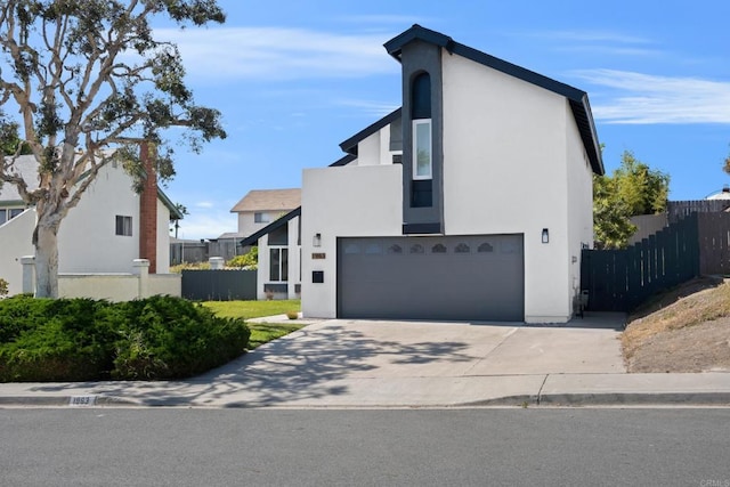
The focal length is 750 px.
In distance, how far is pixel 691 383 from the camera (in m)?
9.85

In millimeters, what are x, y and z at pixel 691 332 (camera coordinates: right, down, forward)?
(5488, 1494, 12602)

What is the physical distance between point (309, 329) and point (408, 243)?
361cm

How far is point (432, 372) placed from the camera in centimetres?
1238

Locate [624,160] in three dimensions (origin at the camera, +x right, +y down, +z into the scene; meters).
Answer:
(14.58, -4.68, 42.16)

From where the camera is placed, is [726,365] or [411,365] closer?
[726,365]

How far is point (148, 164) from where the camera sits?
2059 centimetres

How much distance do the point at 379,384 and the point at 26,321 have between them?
21.6ft

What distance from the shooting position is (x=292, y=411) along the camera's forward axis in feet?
33.0

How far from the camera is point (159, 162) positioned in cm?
1883

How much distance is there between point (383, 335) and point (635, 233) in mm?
23620

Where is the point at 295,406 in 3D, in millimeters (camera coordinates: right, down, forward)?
(-957, 2262, 10406)

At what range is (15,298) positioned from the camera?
1531 cm

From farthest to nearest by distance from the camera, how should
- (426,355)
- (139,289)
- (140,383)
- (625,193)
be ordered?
(625,193), (139,289), (426,355), (140,383)

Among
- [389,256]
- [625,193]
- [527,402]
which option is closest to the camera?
[527,402]

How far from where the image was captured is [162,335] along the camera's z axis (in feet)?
41.0

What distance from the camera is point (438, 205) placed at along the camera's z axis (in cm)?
1898

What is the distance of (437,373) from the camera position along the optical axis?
483 inches

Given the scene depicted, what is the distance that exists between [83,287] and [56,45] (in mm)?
9990

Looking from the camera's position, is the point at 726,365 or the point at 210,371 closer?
the point at 726,365

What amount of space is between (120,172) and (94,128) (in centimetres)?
1625

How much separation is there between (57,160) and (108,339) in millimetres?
6429

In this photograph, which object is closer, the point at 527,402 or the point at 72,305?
the point at 527,402
